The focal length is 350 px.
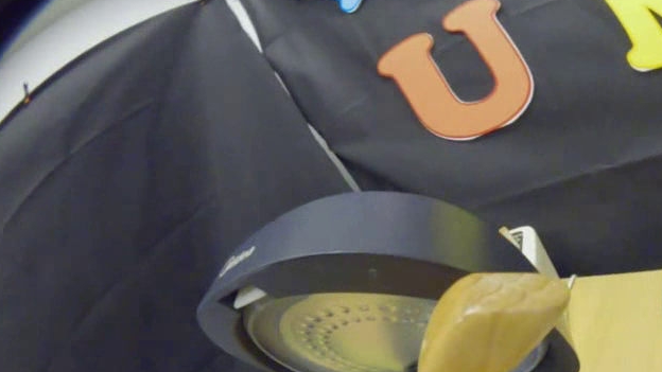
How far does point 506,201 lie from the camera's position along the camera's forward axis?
617 millimetres

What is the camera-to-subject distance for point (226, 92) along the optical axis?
35.52 inches

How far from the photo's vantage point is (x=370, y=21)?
658mm

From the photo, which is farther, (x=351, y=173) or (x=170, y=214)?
(x=170, y=214)

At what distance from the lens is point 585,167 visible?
0.496 metres

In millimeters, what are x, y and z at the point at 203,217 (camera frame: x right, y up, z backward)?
(-433, -94, -1078)

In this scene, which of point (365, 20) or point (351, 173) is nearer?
point (365, 20)

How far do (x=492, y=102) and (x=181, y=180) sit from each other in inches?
37.77

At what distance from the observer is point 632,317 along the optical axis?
1.055 ft

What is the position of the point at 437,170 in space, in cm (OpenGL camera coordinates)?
(21.6, 4.0, -67.7)

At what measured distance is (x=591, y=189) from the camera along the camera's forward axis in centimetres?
49.6

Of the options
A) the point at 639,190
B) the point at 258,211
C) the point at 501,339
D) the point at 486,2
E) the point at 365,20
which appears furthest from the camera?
the point at 258,211

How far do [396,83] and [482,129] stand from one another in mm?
209

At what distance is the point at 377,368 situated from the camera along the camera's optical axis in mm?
209

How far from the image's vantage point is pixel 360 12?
2.162ft

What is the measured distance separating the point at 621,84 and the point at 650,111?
76 millimetres

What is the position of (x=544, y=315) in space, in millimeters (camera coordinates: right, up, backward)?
(50, -35, -64)

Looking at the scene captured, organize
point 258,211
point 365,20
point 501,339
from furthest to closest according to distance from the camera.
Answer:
1. point 258,211
2. point 365,20
3. point 501,339

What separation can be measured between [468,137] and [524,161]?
123mm

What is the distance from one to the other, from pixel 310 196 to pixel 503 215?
1.536ft

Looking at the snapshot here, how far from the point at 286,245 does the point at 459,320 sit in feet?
0.253

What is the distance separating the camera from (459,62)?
59.2 centimetres

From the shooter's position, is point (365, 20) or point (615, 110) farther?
point (365, 20)
